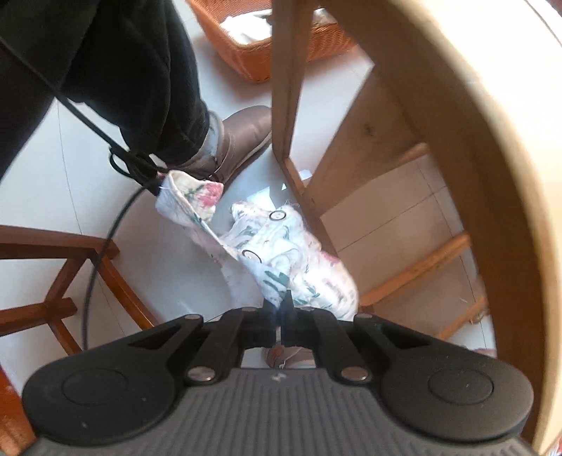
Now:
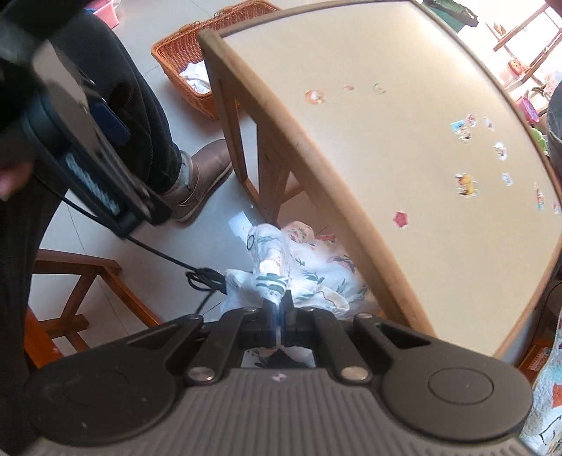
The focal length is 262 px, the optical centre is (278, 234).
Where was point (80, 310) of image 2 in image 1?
[67, 293]
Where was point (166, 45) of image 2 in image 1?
out of view
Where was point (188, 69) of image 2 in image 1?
[227, 22]
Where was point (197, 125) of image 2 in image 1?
[231, 87]
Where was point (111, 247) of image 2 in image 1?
[110, 223]
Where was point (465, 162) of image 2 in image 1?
out of view
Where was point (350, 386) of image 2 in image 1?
on the gripper
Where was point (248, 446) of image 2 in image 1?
on the gripper
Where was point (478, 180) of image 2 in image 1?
out of view
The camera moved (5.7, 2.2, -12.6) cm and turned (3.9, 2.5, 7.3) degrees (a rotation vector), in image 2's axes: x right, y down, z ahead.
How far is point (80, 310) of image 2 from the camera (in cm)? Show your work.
Match in image 1: (67, 293)
Lens distortion: too large to triangulate
Depth by eye: about 57.4 cm
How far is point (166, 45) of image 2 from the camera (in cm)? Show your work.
Match in image 1: out of view, so can't triangulate
Depth by eye: about 53.5 cm
